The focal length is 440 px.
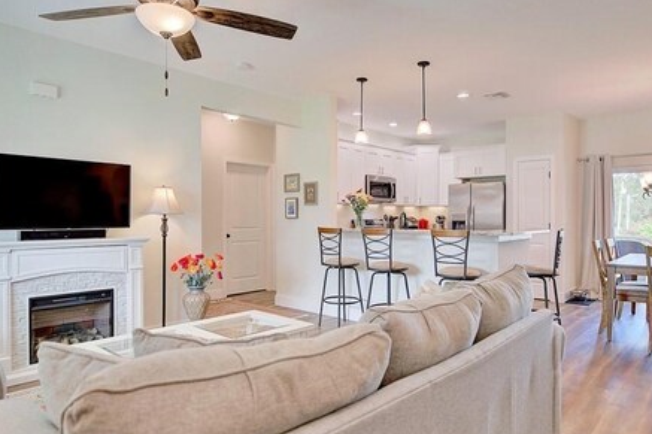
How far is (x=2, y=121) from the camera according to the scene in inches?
140

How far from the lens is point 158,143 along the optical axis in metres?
4.41

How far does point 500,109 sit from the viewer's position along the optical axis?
5.80 m

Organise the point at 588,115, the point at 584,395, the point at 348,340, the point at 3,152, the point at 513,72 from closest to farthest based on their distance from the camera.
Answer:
the point at 348,340 < the point at 584,395 < the point at 3,152 < the point at 513,72 < the point at 588,115

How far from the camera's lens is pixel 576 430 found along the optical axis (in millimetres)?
2383

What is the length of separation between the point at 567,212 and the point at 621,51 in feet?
9.25

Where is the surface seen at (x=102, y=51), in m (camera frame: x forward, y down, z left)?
(4.04, -1.49, 2.00)

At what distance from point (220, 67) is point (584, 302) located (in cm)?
545

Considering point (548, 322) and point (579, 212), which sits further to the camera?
point (579, 212)

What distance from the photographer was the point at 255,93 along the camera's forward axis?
5138mm

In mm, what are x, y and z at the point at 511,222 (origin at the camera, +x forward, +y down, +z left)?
(6353, 87, -2770)

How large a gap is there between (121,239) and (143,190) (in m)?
0.68

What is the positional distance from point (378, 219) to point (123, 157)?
4331mm

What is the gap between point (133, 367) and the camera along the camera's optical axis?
0.80 meters

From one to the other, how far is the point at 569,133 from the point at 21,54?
633 centimetres

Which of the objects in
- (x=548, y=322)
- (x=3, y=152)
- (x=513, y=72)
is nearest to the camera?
(x=548, y=322)

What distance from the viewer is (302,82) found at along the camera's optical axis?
4.83m

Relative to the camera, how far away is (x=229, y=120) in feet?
21.8

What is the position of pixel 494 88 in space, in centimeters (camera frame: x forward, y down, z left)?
(485, -146, -193)

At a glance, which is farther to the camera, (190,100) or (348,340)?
(190,100)

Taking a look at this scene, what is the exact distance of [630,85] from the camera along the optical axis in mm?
4633

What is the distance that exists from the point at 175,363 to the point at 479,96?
5.15m

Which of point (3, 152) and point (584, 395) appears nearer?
point (584, 395)
